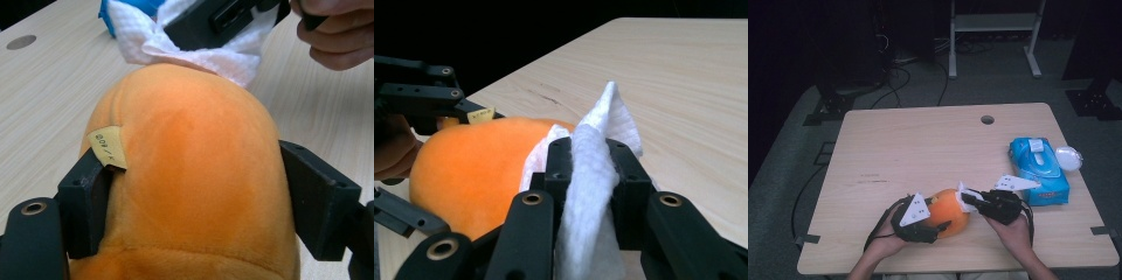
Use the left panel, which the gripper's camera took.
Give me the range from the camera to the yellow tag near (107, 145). 79 mm
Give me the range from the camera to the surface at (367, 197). 177 mm
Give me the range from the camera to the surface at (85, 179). 67 mm
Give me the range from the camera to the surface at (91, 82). 303 mm
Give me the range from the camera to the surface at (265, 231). 72 mm
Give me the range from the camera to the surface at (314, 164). 81 mm
